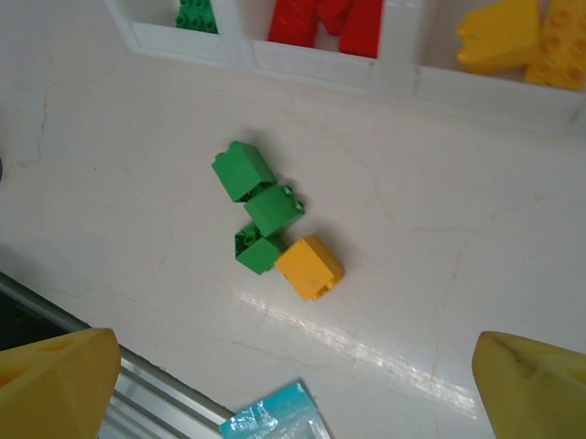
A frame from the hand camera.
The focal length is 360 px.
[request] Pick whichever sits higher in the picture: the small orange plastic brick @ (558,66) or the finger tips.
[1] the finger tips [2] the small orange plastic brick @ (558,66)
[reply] 2
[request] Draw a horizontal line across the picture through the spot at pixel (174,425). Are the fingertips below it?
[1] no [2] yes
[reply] 1
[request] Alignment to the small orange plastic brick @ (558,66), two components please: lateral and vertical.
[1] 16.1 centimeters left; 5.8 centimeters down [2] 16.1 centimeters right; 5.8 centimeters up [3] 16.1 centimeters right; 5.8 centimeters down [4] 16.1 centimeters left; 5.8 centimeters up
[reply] 2
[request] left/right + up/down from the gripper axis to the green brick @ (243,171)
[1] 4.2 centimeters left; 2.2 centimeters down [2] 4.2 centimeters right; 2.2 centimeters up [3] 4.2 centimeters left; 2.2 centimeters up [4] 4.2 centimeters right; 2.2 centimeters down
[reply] 1
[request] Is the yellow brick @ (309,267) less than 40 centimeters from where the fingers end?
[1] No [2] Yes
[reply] 2
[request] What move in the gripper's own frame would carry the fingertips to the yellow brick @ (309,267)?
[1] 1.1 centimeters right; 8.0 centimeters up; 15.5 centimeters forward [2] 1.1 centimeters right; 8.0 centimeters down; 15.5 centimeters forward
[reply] 2
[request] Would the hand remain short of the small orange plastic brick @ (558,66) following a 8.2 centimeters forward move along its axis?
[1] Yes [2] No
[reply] 1
